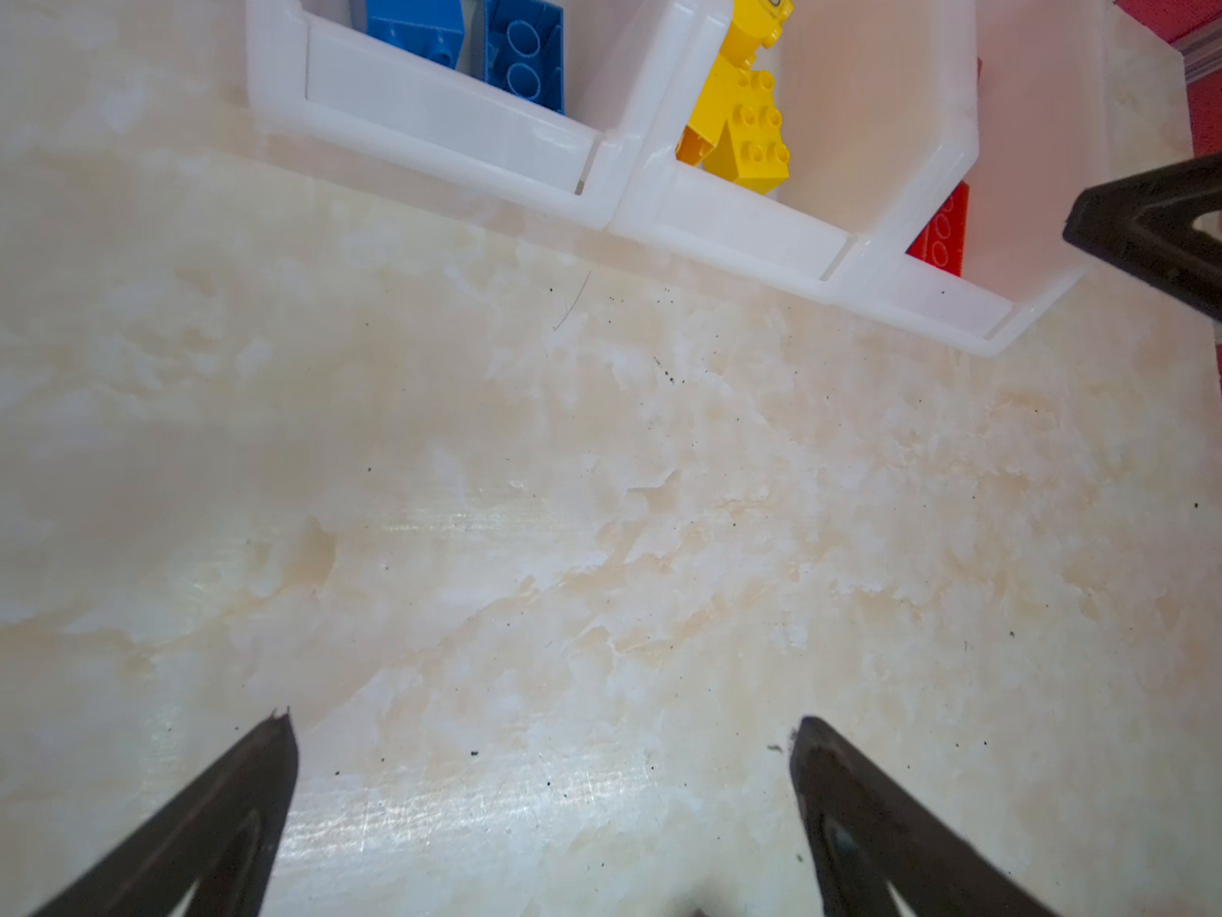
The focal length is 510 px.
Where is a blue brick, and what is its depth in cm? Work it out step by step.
Pixel: (519, 62)
Opposite edges: (483, 56), (563, 56)
Size in pixels = 563 - 483 = 80 px
Physical size ~ 3.0 cm
Distance = focal length * physical size / size in pixels = 510 * 3.0 / 80 = 19.1 cm
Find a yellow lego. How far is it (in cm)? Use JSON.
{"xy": [744, 43], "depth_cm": 22.6}
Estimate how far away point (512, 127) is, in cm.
16.6
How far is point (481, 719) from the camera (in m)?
0.188
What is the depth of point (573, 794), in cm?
19.8
